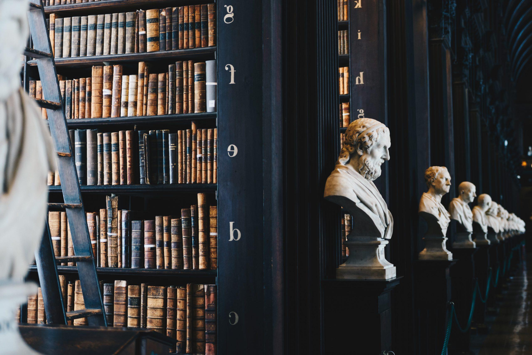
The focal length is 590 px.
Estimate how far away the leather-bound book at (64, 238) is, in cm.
315.4
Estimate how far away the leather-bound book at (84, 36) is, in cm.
329.3
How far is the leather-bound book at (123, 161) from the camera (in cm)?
314.6
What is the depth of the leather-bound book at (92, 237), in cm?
313.7
